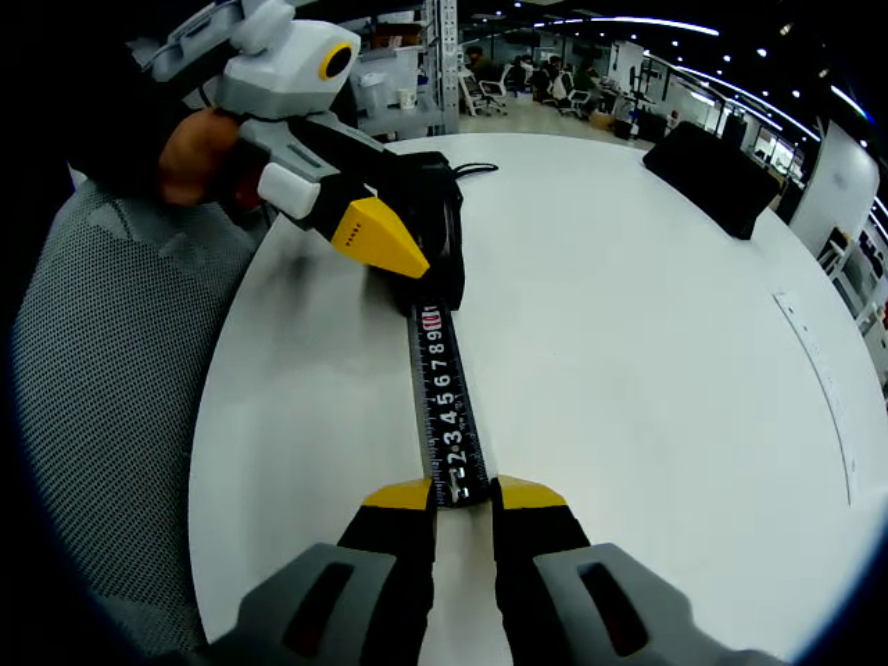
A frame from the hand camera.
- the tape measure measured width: 2.4 cm
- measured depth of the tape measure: 12.6 cm
